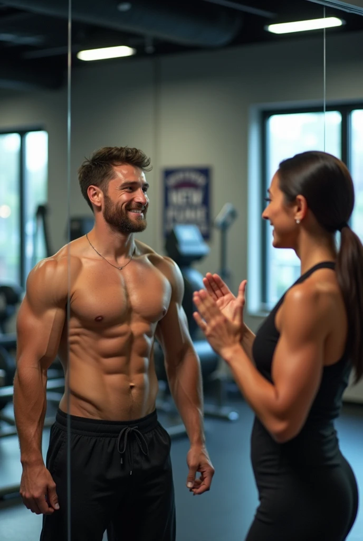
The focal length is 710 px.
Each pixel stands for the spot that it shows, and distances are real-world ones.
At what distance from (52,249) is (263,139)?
2119 mm

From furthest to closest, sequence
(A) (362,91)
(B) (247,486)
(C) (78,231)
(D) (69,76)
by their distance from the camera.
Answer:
(B) (247,486)
(A) (362,91)
(C) (78,231)
(D) (69,76)

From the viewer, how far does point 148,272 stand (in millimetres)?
2143

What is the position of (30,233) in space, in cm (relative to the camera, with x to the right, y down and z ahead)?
(-56, -14, 264)

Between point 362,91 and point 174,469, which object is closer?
point 362,91

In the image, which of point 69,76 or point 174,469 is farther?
point 174,469

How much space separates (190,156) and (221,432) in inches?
68.1

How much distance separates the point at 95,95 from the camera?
2.70 meters

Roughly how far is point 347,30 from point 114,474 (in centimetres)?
198

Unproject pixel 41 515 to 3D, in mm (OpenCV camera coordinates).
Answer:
(-452, 790, 2291)

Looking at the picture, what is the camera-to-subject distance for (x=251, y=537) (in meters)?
1.58

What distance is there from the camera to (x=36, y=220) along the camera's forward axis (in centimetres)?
268

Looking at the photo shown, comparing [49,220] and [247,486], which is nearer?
[49,220]

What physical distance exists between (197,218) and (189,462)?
2597 millimetres

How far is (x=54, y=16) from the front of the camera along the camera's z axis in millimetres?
2562

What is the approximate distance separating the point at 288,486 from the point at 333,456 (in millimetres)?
122

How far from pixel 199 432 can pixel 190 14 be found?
264 centimetres

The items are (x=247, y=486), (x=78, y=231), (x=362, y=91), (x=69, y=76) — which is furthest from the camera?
(x=247, y=486)

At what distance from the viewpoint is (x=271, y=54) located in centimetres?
423

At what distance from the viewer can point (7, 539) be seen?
2396mm

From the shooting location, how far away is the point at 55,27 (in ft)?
8.53

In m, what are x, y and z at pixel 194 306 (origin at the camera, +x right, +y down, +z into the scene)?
(0.07, 0.20, 3.86)
